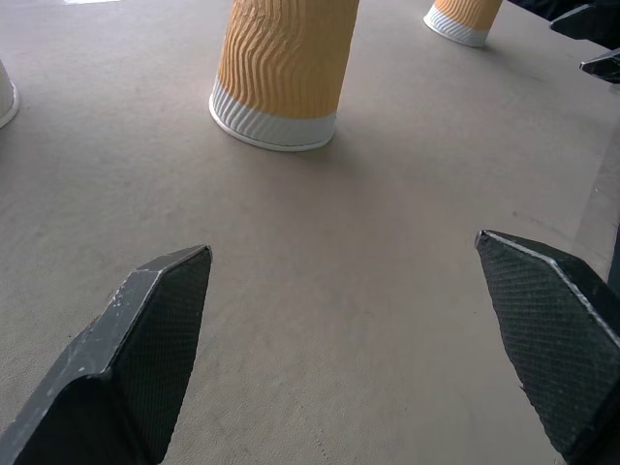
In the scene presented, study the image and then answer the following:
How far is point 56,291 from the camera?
11.9cm

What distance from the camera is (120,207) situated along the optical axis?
0.481ft

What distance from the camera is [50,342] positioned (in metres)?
0.108

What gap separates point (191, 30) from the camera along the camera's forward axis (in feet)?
0.852

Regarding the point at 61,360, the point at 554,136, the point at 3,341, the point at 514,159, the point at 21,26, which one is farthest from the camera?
the point at 554,136

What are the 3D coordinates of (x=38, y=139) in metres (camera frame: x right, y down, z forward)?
(-0.115, -0.041, 0.159)

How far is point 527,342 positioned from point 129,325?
0.249 feet

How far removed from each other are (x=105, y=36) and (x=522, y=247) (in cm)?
25.5

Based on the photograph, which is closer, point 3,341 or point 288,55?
point 3,341

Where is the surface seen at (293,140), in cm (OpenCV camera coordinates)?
(-1.0, -5.0, 20.1)

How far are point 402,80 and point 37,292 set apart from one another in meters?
0.278

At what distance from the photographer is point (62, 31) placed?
0.218 metres

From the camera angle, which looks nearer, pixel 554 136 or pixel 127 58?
pixel 127 58

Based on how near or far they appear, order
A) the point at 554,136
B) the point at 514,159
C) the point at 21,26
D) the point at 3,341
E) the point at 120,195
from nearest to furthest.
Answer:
1. the point at 3,341
2. the point at 120,195
3. the point at 21,26
4. the point at 514,159
5. the point at 554,136

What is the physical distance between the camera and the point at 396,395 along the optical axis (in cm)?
12.6

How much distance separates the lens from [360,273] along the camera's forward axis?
0.158 meters

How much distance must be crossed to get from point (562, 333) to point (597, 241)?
0.198 metres

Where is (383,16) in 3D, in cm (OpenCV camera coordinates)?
(7.4, -22.8, 39.5)

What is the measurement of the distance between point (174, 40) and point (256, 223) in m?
0.163

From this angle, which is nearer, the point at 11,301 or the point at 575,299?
the point at 575,299

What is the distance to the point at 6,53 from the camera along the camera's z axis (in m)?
0.191

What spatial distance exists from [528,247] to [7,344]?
0.135 metres

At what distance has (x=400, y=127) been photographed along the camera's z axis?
0.817 ft
